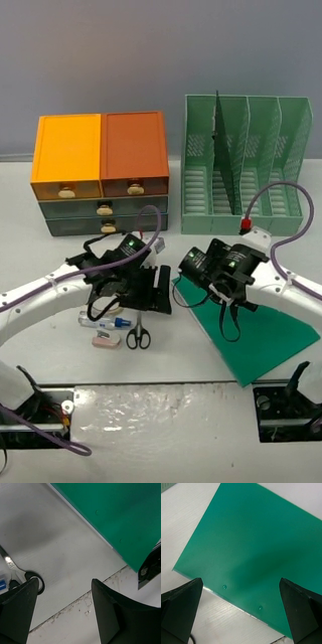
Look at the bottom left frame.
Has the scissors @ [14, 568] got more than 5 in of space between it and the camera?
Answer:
yes
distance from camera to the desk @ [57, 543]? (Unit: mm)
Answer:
216 mm or so.
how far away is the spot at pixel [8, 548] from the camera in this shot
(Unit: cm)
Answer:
The depth is 17.8 cm.
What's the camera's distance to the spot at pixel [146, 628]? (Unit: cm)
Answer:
Depth: 5.0 cm.
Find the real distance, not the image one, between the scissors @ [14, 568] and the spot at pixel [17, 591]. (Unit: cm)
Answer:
I'd say 10.9 cm.
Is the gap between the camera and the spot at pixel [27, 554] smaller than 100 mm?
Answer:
no
